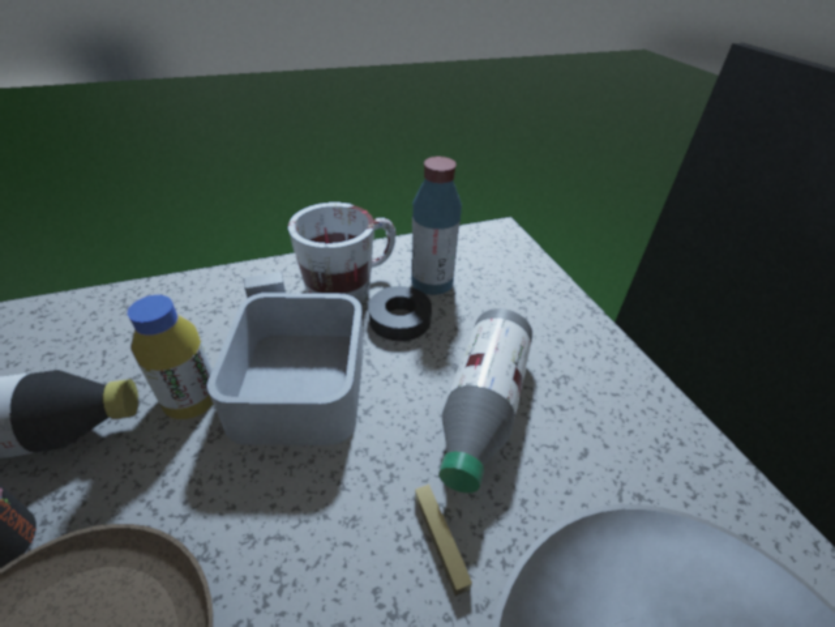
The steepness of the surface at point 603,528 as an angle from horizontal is 71 deg.
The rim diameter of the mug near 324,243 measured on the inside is 2.9 in.
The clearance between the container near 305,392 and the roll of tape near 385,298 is 0.8 in.
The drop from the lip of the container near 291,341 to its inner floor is 1.9 in.
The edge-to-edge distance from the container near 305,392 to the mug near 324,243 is 1.3 in.
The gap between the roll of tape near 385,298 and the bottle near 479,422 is 1.9 in.
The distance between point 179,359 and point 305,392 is 4.1 in.
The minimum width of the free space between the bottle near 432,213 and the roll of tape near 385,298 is 0.7 in.
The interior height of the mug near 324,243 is 3.2 in.
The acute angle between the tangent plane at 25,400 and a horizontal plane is 24 deg.
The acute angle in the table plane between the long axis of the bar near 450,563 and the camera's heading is 23 deg.
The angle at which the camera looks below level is 42 deg.
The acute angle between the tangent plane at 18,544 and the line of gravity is 0 deg.
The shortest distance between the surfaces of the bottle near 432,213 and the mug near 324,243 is 0.8 in.
